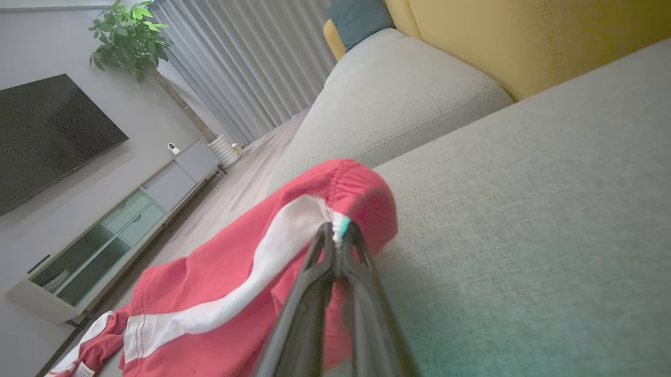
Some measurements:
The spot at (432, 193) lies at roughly 0.218m from the camera.
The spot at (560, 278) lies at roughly 0.121m from the camera.
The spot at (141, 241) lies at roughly 2.007m from the camera.
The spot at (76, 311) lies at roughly 1.543m from the camera.
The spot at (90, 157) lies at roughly 2.106m from the camera.
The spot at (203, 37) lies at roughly 3.192m from the camera.
